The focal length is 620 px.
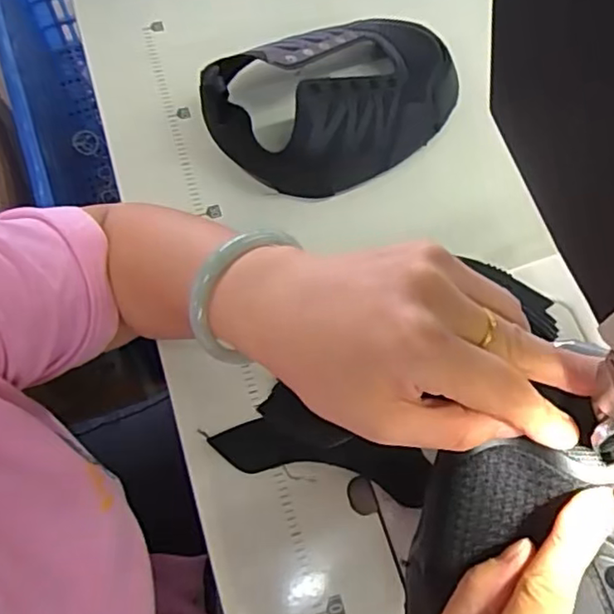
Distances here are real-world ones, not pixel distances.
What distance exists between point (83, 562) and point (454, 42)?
0.506 m

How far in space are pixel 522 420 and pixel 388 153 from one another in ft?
1.043

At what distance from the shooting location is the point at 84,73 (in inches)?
43.38

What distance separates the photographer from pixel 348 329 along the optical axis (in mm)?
222

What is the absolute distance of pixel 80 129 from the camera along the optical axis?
1048mm

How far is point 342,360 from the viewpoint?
227 millimetres

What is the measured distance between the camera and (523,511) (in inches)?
9.92

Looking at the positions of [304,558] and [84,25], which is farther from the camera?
[84,25]

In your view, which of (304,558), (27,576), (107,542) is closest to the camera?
(27,576)

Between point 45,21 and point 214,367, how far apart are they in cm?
87.6

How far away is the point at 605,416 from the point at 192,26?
1.587 feet

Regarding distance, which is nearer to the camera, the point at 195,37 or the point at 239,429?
the point at 239,429

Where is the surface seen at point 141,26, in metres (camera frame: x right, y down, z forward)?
(-0.148, -0.250, 0.556)

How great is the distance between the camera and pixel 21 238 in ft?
1.086

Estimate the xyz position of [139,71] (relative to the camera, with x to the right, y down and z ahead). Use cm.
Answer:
(-14.5, -20.4, 54.0)

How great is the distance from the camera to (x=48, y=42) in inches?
42.24

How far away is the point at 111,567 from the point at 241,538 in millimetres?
91

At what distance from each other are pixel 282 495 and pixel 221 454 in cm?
4.9

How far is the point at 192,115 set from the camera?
0.529m

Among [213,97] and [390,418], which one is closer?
[390,418]

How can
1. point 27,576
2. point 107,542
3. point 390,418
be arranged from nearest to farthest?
point 390,418 → point 27,576 → point 107,542

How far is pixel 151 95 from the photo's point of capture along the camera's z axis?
1.750 feet

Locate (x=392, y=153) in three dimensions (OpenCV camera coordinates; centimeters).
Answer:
(6.9, -12.4, 50.1)
